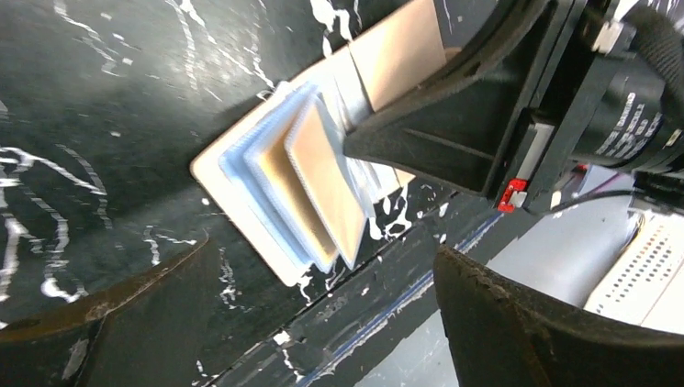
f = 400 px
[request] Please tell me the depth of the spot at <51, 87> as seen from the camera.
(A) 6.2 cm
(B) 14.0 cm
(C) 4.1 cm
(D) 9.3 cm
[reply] (B) 14.0 cm
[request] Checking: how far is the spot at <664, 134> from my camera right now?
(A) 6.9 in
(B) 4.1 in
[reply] (A) 6.9 in
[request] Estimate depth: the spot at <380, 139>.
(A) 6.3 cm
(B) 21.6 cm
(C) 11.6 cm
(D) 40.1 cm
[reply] (B) 21.6 cm
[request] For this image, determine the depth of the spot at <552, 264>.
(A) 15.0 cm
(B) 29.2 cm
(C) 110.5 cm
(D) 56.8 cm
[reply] (D) 56.8 cm
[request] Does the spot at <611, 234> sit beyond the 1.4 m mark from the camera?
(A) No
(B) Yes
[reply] (A) No
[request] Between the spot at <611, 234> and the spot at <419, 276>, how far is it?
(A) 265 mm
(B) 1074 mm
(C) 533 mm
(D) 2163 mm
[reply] (C) 533 mm
